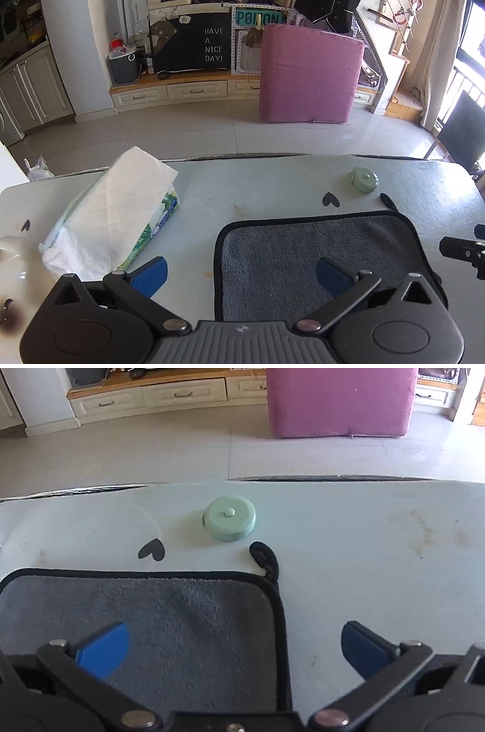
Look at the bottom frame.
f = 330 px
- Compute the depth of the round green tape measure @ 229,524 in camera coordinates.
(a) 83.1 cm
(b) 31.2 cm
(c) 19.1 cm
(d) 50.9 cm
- b
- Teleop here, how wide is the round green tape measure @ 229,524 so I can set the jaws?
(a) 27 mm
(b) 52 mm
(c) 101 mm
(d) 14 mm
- b
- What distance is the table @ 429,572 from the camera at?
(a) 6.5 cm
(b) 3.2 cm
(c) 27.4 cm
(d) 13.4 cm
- c
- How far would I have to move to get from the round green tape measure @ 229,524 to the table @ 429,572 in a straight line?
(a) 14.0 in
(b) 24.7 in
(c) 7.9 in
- c
